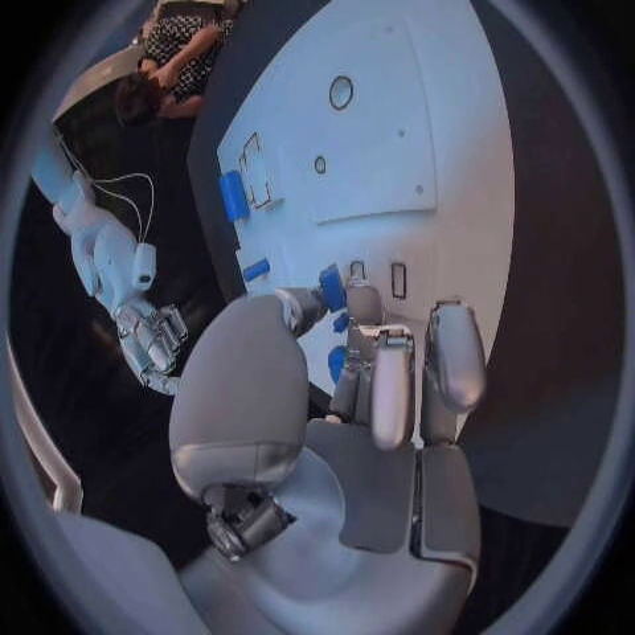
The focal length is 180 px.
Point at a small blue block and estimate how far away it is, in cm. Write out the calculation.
Pixel: (232, 191)
Opposite edges: (227, 172), (238, 217)
Size in the image = sqrt((238 - 227)**2 + (217 - 172)**2) = 46 px
Actual size ~ 5.9 cm
Depth = focal length * actual size / size in the image = 180 * 5.9 / 46 = 23.1 cm
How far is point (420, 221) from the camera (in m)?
0.10
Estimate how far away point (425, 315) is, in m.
0.12
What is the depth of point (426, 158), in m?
0.08
